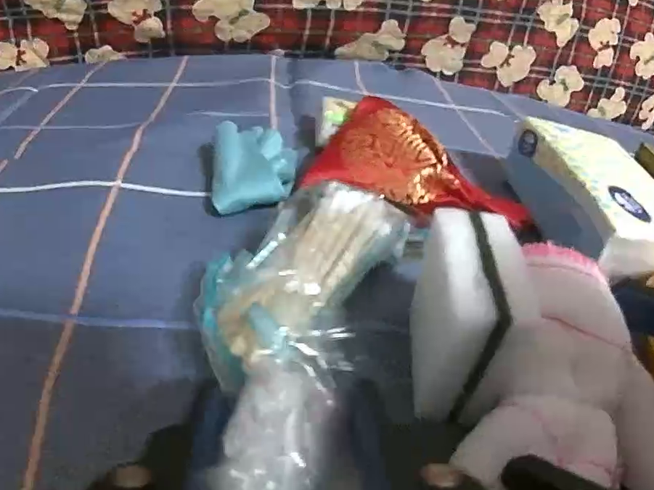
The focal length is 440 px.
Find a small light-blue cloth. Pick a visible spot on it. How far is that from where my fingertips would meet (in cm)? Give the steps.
Where the fingertips would meet: at (284, 396), depth: about 13.1 cm
Small light-blue cloth: at (255, 169), depth: about 21.9 cm
Forward = object depth - fingertip depth = 21.9 - 13.1 = 8.8 cm
Right of the fingertips: about -1.5 cm
Down from the fingertips: about -9.1 cm
Total distance = sqrt(forward^2 + right^2 + down^2) = sqrt(8.8^2 + (-1.5)^2 + (-9.1)^2) = 12.7 cm
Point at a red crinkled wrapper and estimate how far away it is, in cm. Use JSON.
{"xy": [384, 152], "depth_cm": 22.1}
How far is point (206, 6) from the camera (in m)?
0.375
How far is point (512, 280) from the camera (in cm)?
12.1
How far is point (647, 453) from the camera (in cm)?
9.0
